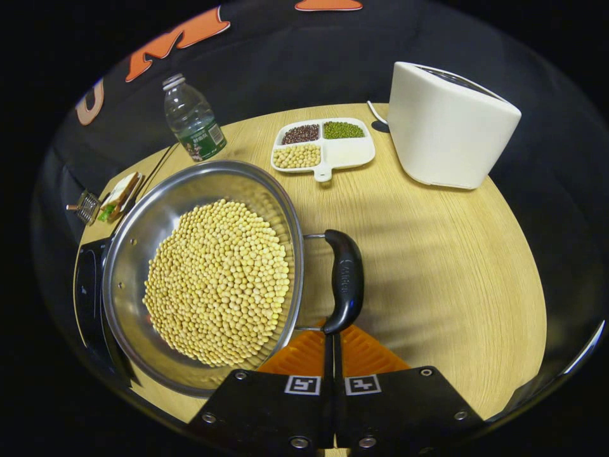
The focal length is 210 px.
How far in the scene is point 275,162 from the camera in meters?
0.285

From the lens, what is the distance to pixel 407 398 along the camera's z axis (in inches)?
1.63

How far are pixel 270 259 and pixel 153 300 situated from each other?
17.3cm

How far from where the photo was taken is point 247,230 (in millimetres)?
225

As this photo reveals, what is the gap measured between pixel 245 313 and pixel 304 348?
3.77 inches

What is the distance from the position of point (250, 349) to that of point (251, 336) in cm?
1.5

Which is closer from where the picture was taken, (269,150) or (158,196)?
(158,196)

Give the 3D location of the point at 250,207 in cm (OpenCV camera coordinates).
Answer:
(-6.3, -2.8, 23.8)

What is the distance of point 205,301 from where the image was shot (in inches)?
7.39

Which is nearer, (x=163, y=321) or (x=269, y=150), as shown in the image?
(x=163, y=321)

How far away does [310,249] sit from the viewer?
0.210 metres

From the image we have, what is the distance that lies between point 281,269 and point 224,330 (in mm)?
89

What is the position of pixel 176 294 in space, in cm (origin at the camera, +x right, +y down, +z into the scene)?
(-15.1, 8.1, 19.9)

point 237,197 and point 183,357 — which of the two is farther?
point 237,197

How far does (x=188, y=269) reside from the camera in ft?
0.702

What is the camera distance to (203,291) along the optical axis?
19.5cm

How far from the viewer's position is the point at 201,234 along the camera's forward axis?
9.27 inches

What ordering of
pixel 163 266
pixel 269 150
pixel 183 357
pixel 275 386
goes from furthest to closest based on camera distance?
pixel 269 150 → pixel 163 266 → pixel 183 357 → pixel 275 386

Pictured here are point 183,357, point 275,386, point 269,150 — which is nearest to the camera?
point 275,386

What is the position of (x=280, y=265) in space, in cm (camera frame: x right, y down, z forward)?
(-2.3, 3.9, 19.6)

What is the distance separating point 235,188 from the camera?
0.765 ft

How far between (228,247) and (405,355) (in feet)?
0.699
